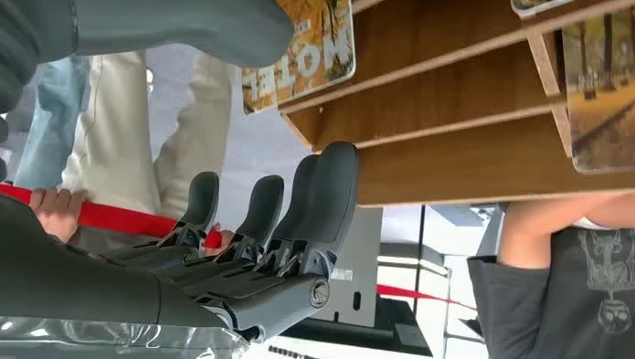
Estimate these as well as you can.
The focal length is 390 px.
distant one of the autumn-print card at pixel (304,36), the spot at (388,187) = the spot at (388,187)
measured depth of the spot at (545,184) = 0.123 metres
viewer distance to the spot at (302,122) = 0.155 metres
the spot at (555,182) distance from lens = 0.122 metres
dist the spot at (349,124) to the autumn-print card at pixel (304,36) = 0.045 metres
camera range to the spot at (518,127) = 0.137 metres
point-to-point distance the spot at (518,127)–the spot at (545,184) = 0.024 metres
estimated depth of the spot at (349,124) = 0.152 metres
